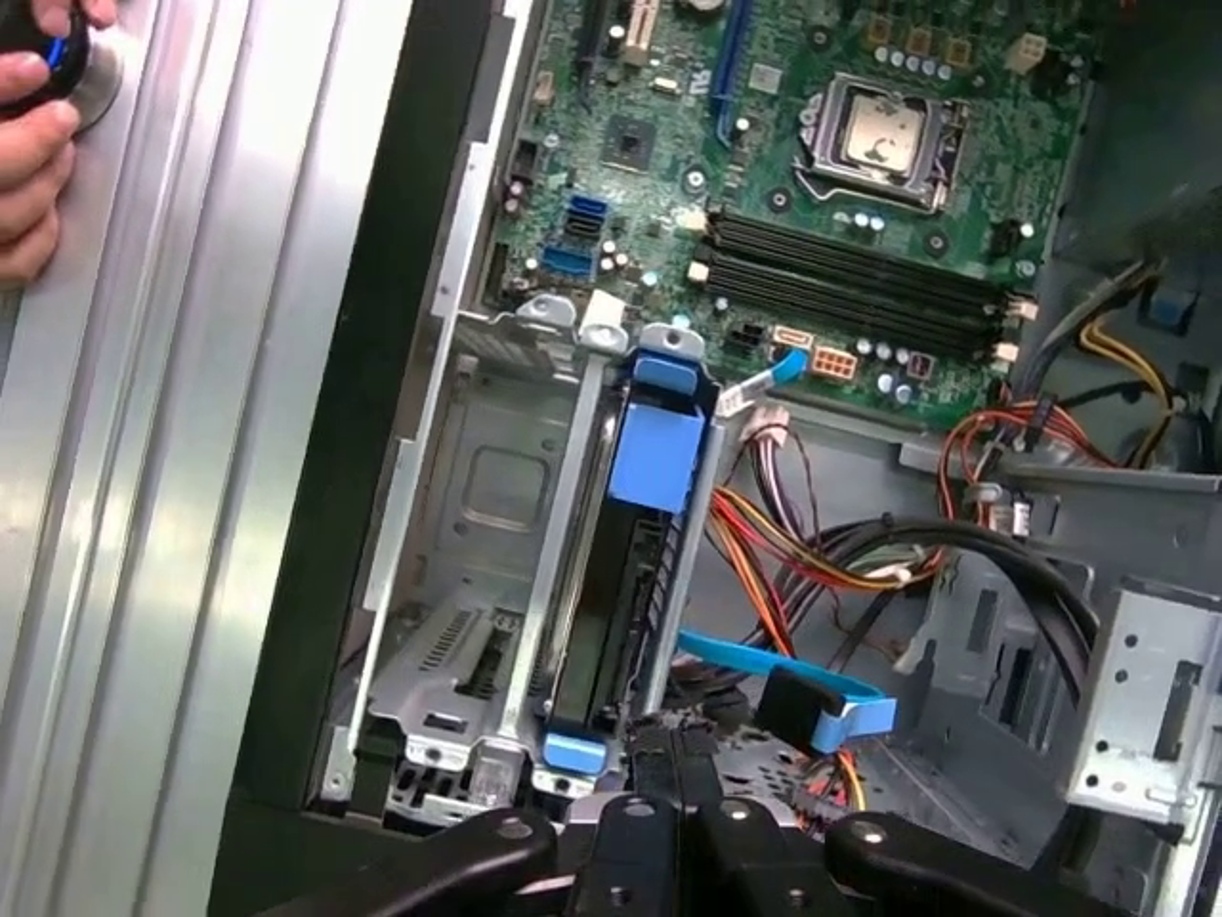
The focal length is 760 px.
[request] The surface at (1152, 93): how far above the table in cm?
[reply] Its height is 4.2 cm.
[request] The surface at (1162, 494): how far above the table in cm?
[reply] It's 12.0 cm up.
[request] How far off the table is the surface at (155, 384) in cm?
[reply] It's 0.0 cm up.
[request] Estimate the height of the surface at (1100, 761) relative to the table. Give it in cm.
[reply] It's 15.8 cm up.
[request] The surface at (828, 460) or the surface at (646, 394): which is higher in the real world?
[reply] It's the surface at (646, 394).
